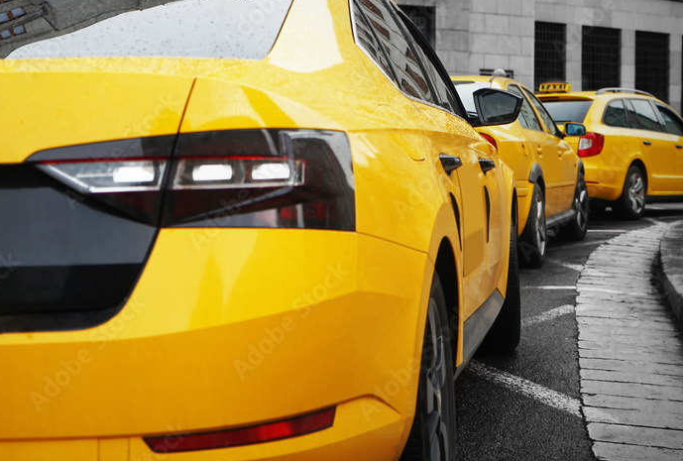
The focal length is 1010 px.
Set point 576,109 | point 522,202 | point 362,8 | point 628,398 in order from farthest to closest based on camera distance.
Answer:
point 576,109 → point 522,202 → point 628,398 → point 362,8

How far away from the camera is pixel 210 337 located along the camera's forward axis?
73.5 inches

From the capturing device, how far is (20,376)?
1.84m

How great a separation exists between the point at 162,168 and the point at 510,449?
7.75 feet

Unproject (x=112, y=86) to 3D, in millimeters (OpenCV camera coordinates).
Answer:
(-446, -280, 1967)

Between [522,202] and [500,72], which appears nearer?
[522,202]

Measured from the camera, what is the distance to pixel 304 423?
6.52 feet

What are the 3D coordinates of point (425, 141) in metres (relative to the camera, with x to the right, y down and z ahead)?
(0.24, -0.25, 2.84)

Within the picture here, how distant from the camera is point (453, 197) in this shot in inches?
120

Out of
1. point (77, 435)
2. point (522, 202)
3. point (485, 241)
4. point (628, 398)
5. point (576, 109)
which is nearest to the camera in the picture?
point (77, 435)

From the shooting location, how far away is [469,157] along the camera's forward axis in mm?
3672

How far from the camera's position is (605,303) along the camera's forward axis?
7.20 m

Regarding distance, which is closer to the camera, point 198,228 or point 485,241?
point 198,228

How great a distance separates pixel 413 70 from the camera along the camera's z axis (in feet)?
11.8

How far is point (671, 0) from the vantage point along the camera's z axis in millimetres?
36539

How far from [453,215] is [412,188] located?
52 cm

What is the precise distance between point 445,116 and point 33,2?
152cm

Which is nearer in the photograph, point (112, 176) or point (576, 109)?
point (112, 176)

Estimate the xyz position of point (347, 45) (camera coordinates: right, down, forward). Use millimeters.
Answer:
(15, -482, 2621)

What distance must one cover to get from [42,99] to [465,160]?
1.89m

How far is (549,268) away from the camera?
906 centimetres

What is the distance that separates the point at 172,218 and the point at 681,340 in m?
4.71

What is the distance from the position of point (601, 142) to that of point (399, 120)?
10.9 metres
